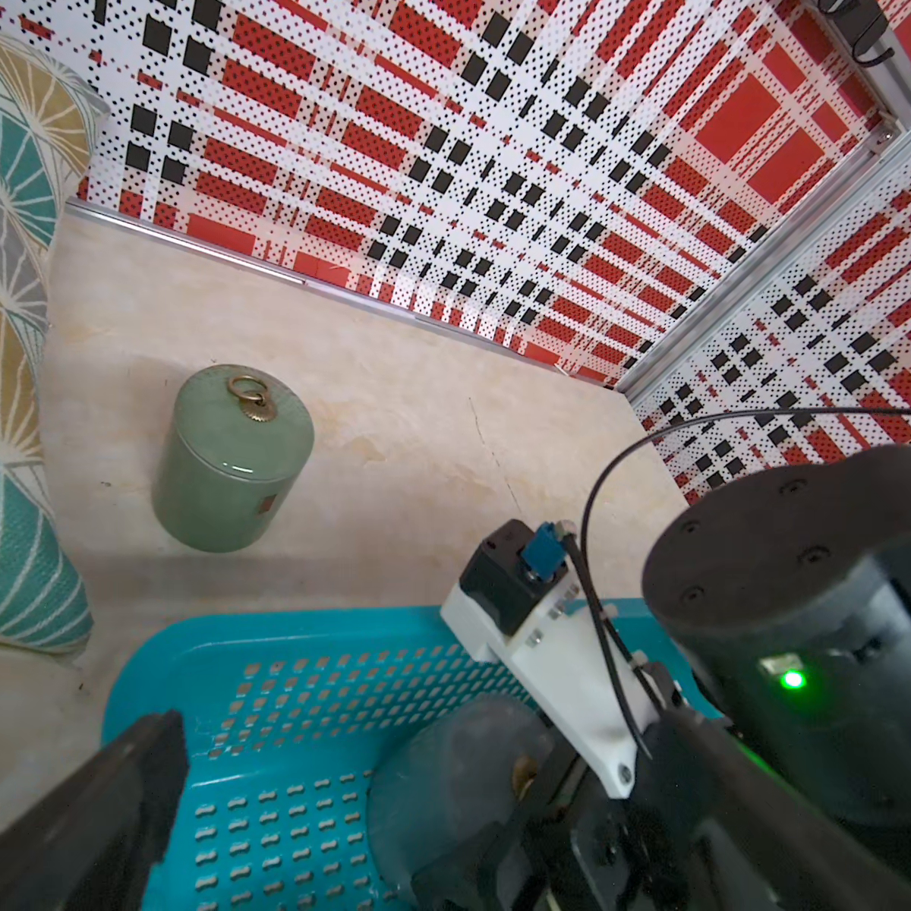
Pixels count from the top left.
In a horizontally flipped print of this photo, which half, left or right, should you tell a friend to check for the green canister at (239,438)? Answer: right
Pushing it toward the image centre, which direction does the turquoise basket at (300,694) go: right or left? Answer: right
